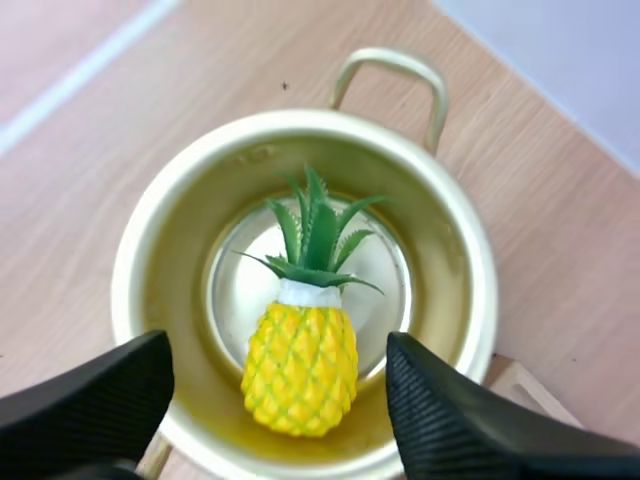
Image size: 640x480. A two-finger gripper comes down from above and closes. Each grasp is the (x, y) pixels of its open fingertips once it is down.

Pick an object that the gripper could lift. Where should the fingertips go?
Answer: [[369, 121], [379, 69]]

